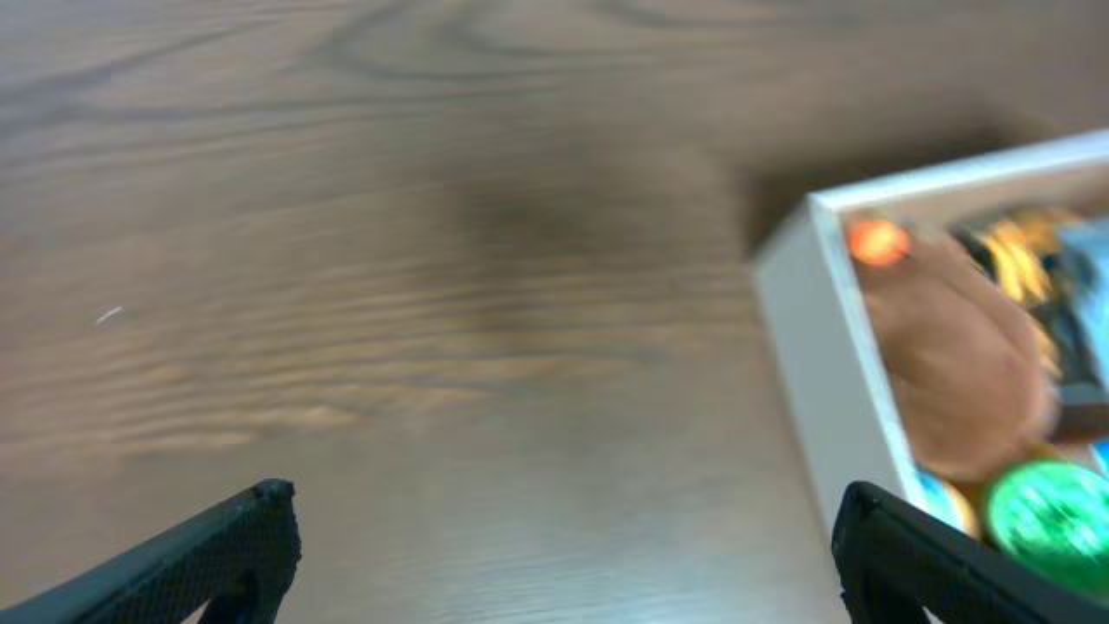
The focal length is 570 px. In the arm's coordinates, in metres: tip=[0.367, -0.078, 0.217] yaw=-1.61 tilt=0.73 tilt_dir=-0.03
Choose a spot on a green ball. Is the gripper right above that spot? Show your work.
Green ball: pixel (1049, 500)
Where the gripper would land: (559, 482)
Gap right in the picture ≈ 0.212 m
Gap up in the picture ≈ -0.004 m
Picture right, in the arm's axes = (cos(yaw), sin(yaw)) = (cos(-1.61), sin(-1.61)) = (-0.039, -0.999)
Picture up, in the arm's axes = (-sin(yaw), cos(yaw)) = (0.999, -0.039)
Move = gap right × picture right + gap up × picture up = 0.212 × (-0.039, -0.999) + (-0.004) × (0.999, -0.039) = (-0.012, -0.212) m
Target = tip + move = (0.367, -0.078) + (-0.012, -0.212) = (0.355, -0.290) m
Length of the move = √((-0.012)² + (-0.212)²) = 0.212 m
Lined up (within 0.02 m)? 0.212 ≥ 0.02, so no
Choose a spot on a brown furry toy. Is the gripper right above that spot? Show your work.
Brown furry toy: pixel (953, 328)
Where the gripper would land: (559, 482)
Gap right in the picture ≈ 0.170 m
Gap up in the picture ≈ 0.067 m
Picture right, in the arm's axes = (cos(yaw), sin(yaw)) = (cos(-1.61), sin(-1.61)) = (-0.039, -0.999)
Picture up, in the arm's axes = (-sin(yaw), cos(yaw)) = (0.999, -0.039)
Move = gap right × picture right + gap up × picture up = 0.170 × (-0.039, -0.999) + 0.067 × (0.999, -0.039) = (0.060, -0.172) m
Target = tip + move = (0.367, -0.078) + (0.060, -0.172) = (0.427, -0.250) m
Length of the move = √(0.060² + (-0.172)²) = 0.182 m
Lined up (within 0.02 m)? 0.182 ≥ 0.02, so no
